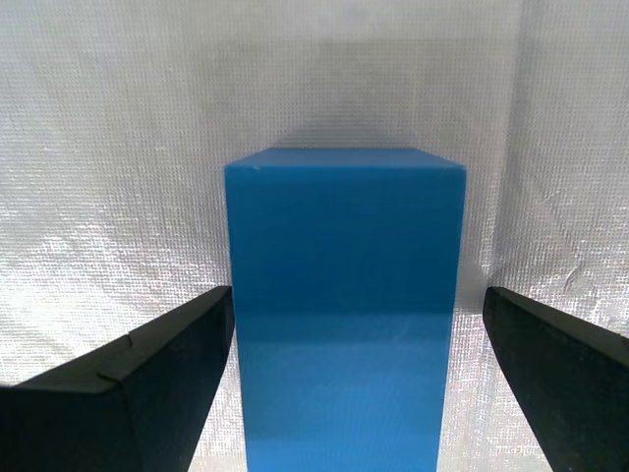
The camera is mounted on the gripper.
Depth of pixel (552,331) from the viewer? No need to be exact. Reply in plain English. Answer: It's roughly 8 cm from the lens.
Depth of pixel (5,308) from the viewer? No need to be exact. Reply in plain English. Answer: It's roughly 12 cm from the lens.
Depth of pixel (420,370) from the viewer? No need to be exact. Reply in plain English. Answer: It's roughly 8 cm from the lens.
